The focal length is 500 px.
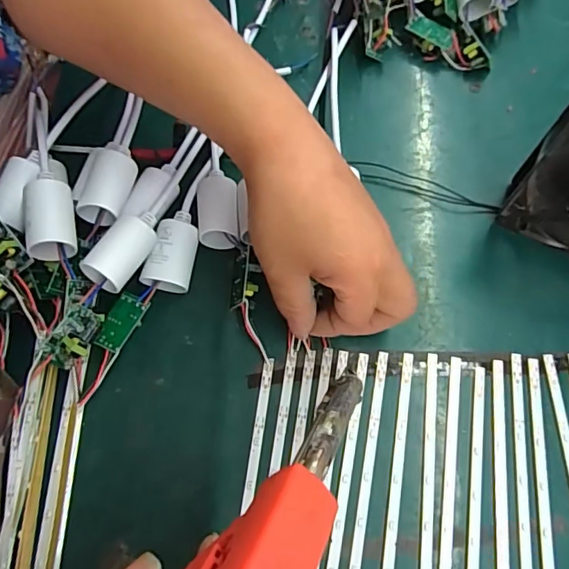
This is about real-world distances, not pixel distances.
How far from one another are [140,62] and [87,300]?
0.137 metres

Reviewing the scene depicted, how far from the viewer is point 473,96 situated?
0.405 m

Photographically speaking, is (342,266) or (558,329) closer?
(342,266)

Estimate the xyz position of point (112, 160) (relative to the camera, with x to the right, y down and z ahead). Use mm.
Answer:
(-112, -81, 330)

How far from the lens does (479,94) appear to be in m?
0.404

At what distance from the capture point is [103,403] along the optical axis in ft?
1.016

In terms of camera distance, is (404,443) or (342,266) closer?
(342,266)

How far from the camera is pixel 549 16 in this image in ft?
1.437

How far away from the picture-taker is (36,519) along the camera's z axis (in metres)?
0.278

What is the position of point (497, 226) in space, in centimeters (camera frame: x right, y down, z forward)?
(15.1, -4.1, 35.9)

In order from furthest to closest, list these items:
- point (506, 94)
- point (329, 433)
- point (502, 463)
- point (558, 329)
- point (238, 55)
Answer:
point (506, 94)
point (558, 329)
point (502, 463)
point (238, 55)
point (329, 433)

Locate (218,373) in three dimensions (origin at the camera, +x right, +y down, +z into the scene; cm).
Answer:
(-4.2, 5.7, 31.8)

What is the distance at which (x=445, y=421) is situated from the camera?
0.307m

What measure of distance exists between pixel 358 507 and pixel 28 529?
186 millimetres

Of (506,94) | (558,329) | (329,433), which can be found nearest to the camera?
(329,433)

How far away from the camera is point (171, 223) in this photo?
1.079 feet

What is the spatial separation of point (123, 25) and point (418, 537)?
322mm

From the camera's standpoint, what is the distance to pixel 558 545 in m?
0.282

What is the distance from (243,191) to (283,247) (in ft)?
0.341

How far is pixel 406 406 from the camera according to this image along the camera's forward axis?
30.9 cm

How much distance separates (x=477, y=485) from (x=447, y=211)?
0.608 ft

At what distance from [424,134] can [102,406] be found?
11.89 inches
